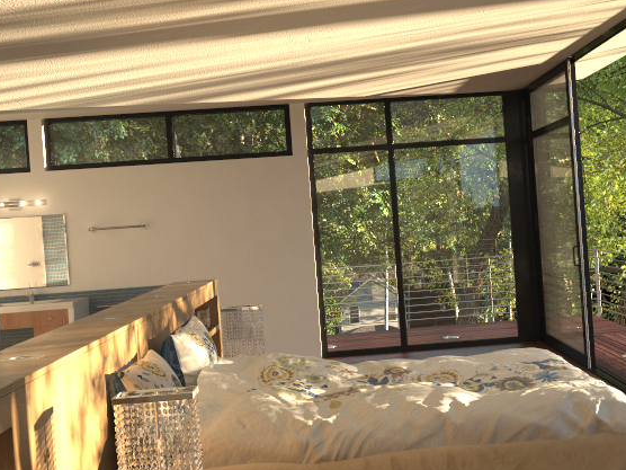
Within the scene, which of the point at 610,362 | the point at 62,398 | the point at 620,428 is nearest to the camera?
the point at 62,398

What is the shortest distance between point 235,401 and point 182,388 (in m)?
0.97

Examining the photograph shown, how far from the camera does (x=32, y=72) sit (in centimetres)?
400

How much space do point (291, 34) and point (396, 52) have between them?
4.29 ft

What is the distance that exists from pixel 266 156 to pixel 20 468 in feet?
23.1

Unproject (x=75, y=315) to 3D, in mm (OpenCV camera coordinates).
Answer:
(-2103, 712, 9197)

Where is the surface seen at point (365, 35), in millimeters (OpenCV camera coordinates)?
(252, -953, 4739)

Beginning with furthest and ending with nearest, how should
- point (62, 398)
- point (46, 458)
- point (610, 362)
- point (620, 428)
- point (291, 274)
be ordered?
point (291, 274)
point (610, 362)
point (620, 428)
point (62, 398)
point (46, 458)

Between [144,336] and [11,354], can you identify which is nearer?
[11,354]

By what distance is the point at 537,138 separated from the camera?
360 inches

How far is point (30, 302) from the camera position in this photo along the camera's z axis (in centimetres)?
961

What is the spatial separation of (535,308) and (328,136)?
104 inches

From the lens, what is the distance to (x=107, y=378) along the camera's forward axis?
3.83 m

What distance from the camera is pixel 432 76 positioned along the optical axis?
698 centimetres

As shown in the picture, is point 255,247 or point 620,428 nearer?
point 620,428

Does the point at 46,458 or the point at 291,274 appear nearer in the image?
the point at 46,458

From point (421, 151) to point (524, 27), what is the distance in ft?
13.5

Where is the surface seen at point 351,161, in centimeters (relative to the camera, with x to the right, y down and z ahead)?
(38, -71, 971)

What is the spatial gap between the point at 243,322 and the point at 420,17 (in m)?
2.37

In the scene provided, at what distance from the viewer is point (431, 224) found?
9696mm

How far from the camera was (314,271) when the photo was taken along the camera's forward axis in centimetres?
963

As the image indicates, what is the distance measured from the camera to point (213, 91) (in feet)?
18.1

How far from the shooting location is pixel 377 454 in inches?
147
